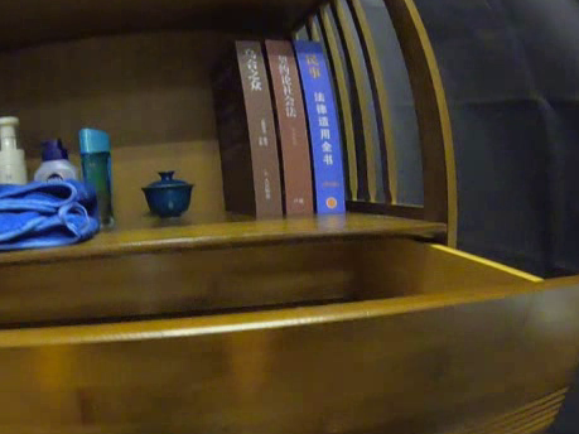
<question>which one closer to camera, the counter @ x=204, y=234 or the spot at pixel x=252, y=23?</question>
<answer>the counter @ x=204, y=234</answer>
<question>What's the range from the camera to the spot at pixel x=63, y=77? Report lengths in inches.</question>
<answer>22.5 inches</answer>
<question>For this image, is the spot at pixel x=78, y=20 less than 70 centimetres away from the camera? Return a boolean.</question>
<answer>true</answer>
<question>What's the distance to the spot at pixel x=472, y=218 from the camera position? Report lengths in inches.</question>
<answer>35.0 inches</answer>
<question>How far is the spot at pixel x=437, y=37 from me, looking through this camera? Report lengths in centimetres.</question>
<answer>91.7 centimetres</answer>
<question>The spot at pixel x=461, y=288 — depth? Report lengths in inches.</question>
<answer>12.6 inches</answer>
